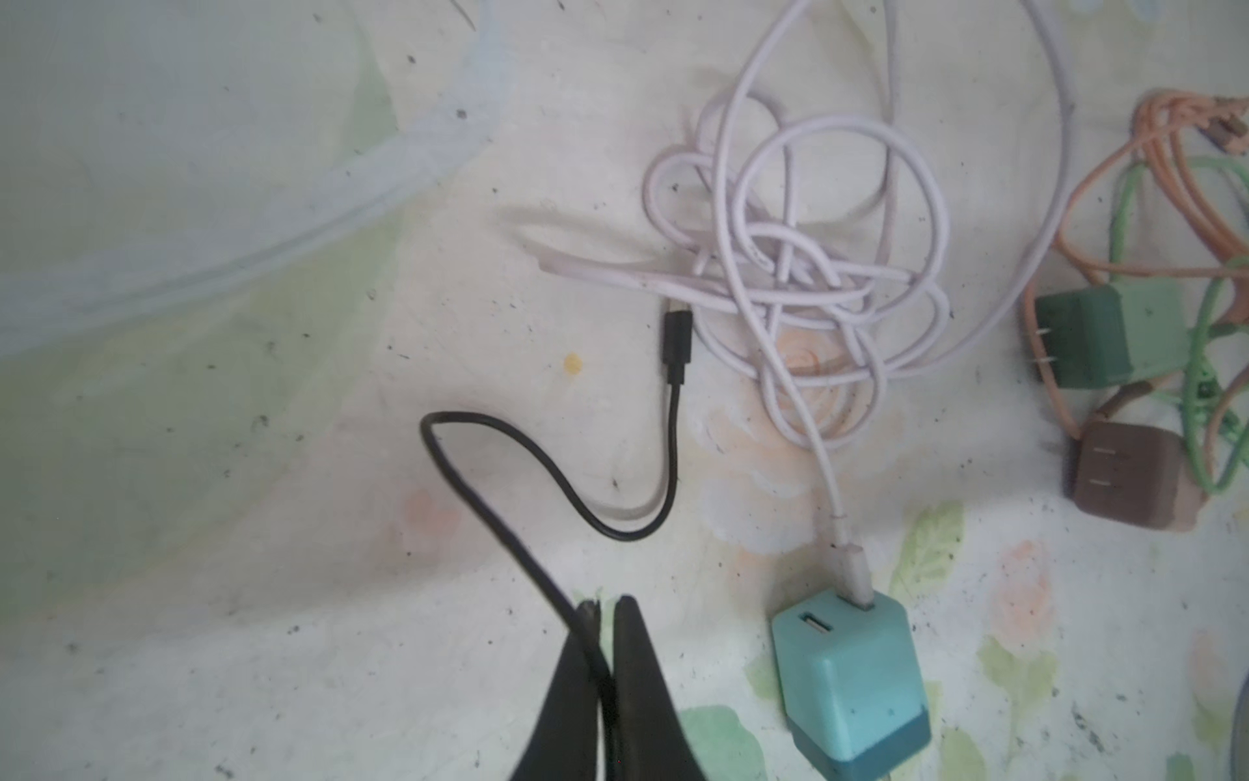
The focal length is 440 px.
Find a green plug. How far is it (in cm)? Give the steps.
Pixel: (1109, 336)
Edges: (1104, 284), (1124, 385)
Apparent size = sqrt((1124 - 1104)**2 + (385 - 284)**2) = 103 px
Real size ~ 4.1 cm
Depth = focal length * real size / apparent size = 440 * 4.1 / 103 = 17.5 cm
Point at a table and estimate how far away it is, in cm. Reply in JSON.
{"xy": [270, 610], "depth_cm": 11.4}
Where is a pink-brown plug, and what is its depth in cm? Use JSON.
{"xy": [1128, 476], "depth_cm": 19.1}
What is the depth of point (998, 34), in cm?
21.3
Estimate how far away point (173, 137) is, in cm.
11.3
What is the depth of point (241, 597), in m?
0.112
